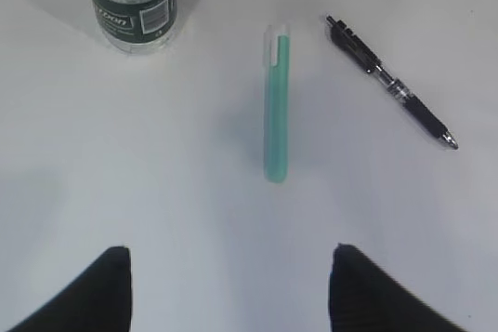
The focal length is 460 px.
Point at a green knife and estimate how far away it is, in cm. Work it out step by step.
Pixel: (277, 104)
Opposite edges: (274, 182), (277, 33)
Apparent span = √((277 - 274)² + (182 - 33)²) = 149 px
True span ≈ 12.1 cm
Depth = focal length · true span / apparent span = 460 · 12.1 / 149 = 37.4 cm
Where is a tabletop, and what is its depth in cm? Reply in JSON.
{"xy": [65, 184], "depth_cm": 33.5}
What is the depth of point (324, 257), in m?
0.342
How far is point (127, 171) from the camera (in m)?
0.341
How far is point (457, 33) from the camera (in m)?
0.392
